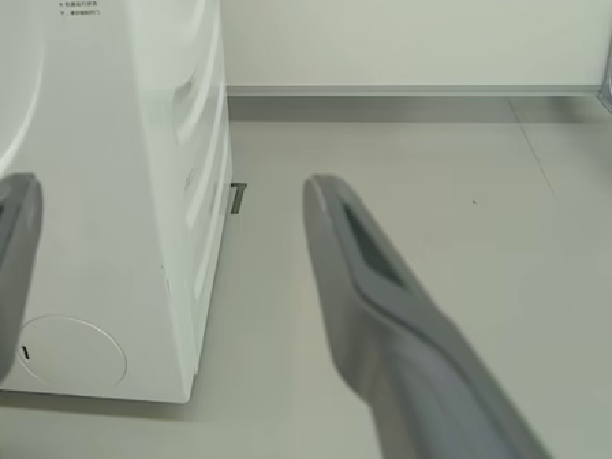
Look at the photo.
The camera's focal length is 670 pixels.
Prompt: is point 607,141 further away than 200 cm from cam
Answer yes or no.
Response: no

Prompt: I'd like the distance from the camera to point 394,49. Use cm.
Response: 102.0 cm

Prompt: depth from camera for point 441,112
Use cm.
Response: 116.7 cm

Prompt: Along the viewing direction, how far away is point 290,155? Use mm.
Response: 1054 mm

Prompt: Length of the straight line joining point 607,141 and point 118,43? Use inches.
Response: 34.3 in

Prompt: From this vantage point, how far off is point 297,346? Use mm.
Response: 731 mm

